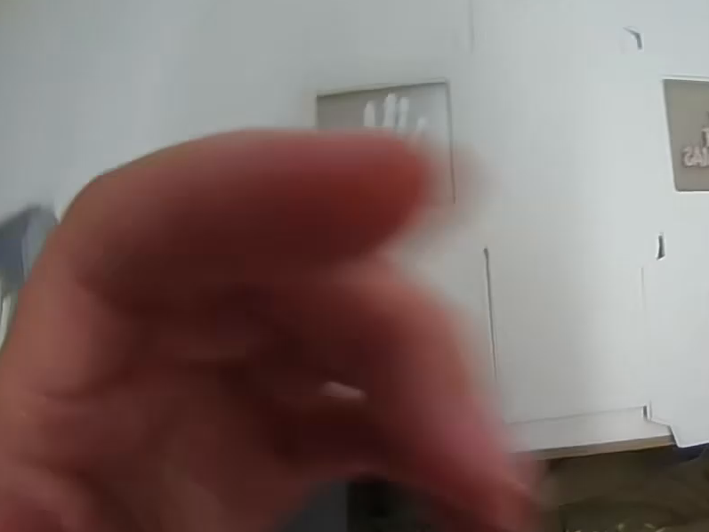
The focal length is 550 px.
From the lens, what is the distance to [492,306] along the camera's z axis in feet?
1.042

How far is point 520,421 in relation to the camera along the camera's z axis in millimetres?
315

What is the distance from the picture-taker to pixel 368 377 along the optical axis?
0.083m

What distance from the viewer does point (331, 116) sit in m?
0.335

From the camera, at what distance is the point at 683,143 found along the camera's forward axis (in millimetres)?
300

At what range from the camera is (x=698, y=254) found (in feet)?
0.979

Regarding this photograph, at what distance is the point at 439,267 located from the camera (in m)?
0.320

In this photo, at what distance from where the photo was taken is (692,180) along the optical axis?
0.978 feet

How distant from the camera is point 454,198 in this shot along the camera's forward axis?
32.4 centimetres
